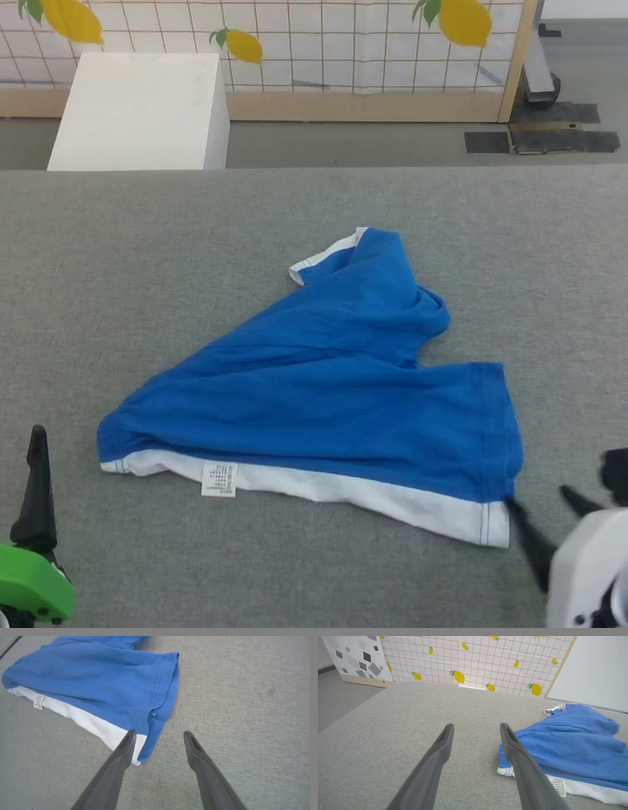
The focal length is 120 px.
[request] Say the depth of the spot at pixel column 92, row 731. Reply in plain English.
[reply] Its depth is about 0.16 metres.
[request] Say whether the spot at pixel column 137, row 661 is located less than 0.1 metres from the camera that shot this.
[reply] no
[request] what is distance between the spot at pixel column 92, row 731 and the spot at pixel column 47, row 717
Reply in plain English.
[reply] It comes to 0.10 metres.
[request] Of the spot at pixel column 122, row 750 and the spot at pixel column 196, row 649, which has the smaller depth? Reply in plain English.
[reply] The spot at pixel column 122, row 750, I think.
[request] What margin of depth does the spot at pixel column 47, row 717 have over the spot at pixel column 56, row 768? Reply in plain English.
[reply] The gap is 0.03 metres.
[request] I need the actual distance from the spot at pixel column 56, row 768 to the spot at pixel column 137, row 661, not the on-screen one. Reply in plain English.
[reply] roughly 0.18 metres
